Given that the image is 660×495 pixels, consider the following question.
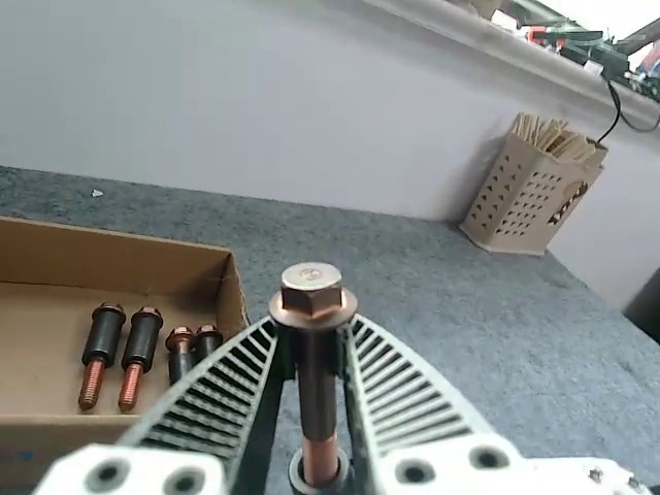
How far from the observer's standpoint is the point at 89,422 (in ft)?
0.681

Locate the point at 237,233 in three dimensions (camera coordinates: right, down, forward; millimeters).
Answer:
(-92, -14, 471)

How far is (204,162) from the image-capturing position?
49.6 centimetres

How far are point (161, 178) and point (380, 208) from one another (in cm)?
28.7

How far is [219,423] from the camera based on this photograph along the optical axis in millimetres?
89

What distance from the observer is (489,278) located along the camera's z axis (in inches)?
23.43

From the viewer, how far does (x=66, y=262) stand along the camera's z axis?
0.316 meters

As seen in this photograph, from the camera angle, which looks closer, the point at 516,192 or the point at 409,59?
the point at 409,59

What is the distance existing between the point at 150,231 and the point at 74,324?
0.433 ft

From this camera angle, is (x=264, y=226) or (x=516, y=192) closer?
(x=264, y=226)

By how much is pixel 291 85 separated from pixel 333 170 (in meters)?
0.122

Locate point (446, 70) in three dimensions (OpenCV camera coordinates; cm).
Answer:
(13.7, -20.7, 54.7)

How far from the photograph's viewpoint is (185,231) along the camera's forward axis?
0.439 meters

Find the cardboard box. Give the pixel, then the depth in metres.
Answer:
(125,270), 0.329 metres

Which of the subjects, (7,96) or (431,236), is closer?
(7,96)

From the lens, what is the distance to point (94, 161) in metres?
0.451

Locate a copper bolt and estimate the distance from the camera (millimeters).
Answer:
(315, 310), 116 millimeters

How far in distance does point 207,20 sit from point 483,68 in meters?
0.331

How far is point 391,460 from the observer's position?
0.242ft
